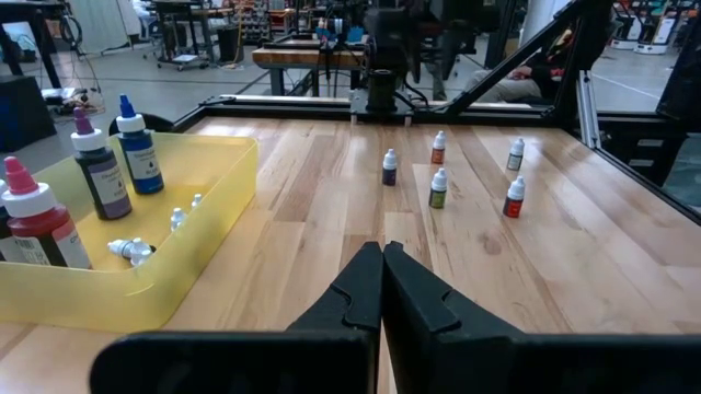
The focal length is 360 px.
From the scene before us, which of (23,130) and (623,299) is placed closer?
(623,299)

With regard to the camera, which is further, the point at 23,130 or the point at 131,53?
the point at 131,53

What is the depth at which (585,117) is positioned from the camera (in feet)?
2.162

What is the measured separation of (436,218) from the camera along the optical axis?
41.1cm

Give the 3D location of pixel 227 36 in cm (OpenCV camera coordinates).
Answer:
(-166.2, -216.5, 463.9)

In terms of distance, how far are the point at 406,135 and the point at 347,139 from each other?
115 mm

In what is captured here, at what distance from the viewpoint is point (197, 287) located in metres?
0.307

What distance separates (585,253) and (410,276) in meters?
0.358

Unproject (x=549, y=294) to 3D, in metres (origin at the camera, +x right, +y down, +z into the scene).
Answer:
(0.168, 0.081, 0.303)

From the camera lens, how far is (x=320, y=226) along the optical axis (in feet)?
1.293

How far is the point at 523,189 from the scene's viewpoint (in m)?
0.402

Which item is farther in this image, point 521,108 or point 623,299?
point 521,108

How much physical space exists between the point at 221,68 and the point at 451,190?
478.6 cm

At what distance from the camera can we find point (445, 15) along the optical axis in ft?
1.588

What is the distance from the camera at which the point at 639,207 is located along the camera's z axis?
44.7cm

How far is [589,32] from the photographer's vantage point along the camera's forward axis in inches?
26.00

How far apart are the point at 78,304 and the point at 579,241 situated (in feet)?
1.503

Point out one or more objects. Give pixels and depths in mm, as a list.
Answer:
- loose group (439, 188): 422 mm
